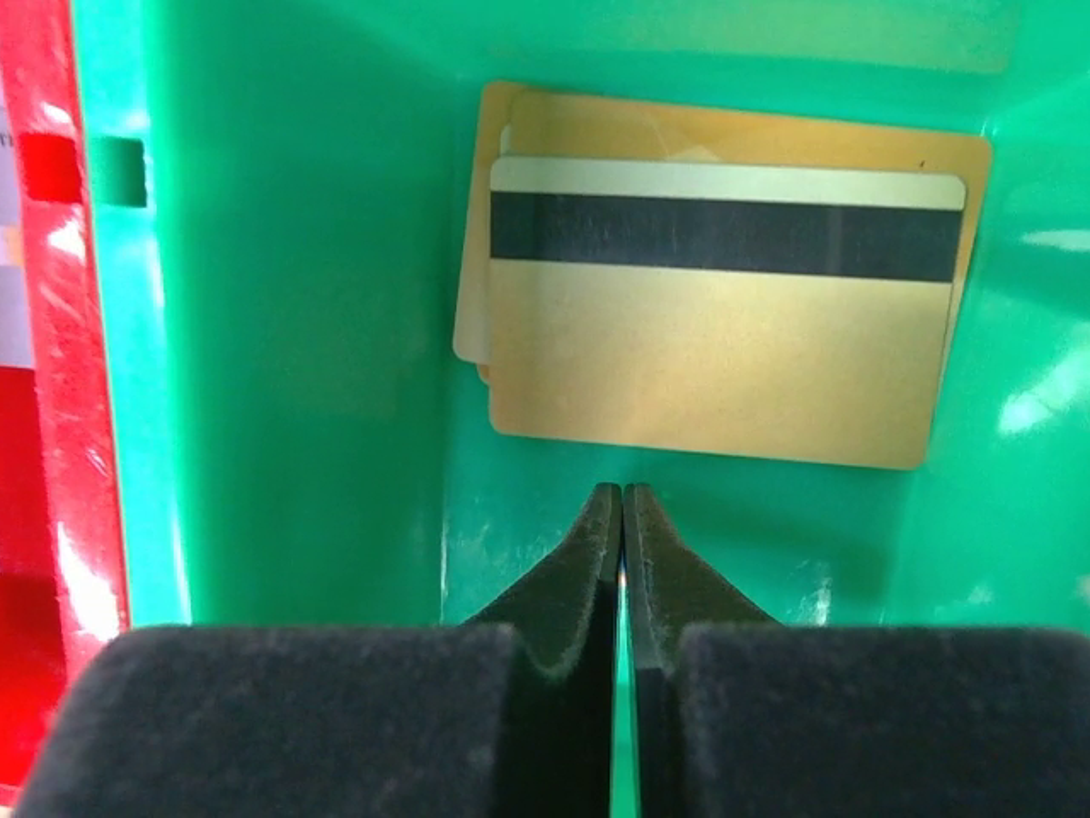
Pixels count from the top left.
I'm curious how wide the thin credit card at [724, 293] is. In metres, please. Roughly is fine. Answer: 0.05
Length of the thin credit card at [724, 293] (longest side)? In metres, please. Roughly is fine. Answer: 0.08
